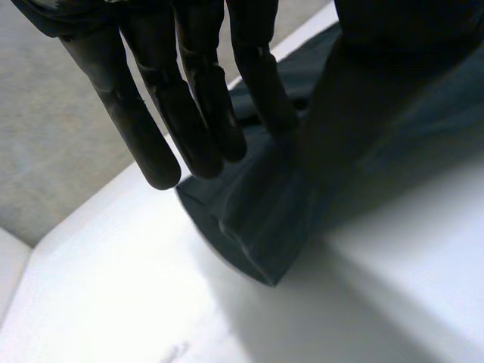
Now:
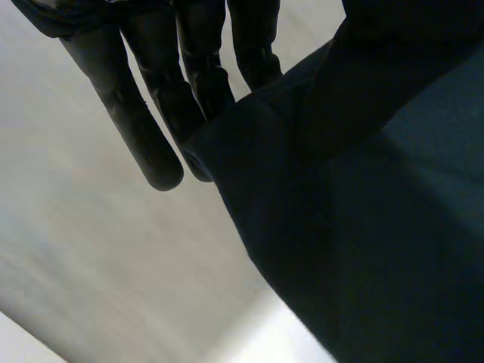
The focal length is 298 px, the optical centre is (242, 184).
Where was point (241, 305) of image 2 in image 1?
[107, 148]
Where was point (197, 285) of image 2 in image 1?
[63, 123]
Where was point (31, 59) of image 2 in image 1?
out of view
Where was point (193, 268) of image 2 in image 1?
[59, 107]
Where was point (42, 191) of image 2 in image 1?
out of view
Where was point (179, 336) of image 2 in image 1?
[45, 167]
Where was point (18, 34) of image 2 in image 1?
out of view
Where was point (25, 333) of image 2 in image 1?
out of view
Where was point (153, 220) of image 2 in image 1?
[14, 50]
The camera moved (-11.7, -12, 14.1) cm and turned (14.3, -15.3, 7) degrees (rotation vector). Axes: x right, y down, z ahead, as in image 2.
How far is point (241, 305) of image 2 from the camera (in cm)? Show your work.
Match in image 1: (107, 148)
Lens distortion: small
With the camera's turn undone = (107, 148) rotated by (-14.3, 15.3, -7) degrees = (195, 234)
Disparity in y = 234 - 305 = -71 px
Pixels from centre = 234 - 184 = 50 px
Depth = (focal length * move down - pixels from centre * move ahead) / disparity = (298 * (-12) - 50 * 14.1) / (-71) = (-3576 - 705) / (-71) = -4281 / (-71) = 60.3 cm
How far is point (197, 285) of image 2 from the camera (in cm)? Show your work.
Match in image 1: (63, 123)
Lens distortion: small
With the camera's turn undone = (63, 123) rotated by (-14.3, 15.3, -7) degrees = (159, 216)
Disparity in y = 216 - 285 = -69 px
Pixels from centre = 216 - 184 = 32 px
Depth = (focal length * move down - pixels from centre * move ahead) / disparity = (298 * (-12) - 32 * 14.1) / (-69) = (-3576 - 451.2) / (-69) = -4027.2 / (-69) = 58.4 cm
